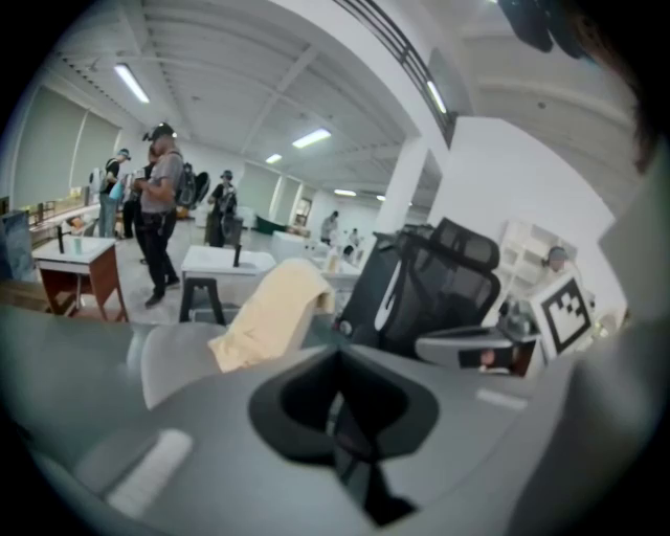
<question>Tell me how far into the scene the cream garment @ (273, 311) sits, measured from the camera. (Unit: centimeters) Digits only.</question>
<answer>46.5</answer>
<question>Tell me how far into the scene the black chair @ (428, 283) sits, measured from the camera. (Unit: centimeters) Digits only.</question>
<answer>62.0</answer>
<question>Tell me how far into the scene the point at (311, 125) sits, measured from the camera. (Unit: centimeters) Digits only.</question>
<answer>227.2</answer>
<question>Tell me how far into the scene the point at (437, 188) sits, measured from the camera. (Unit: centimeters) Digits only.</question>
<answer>291.3</answer>
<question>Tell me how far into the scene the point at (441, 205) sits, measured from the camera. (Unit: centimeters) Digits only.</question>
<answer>204.1</answer>
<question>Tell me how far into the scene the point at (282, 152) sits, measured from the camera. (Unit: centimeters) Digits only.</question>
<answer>388.4</answer>
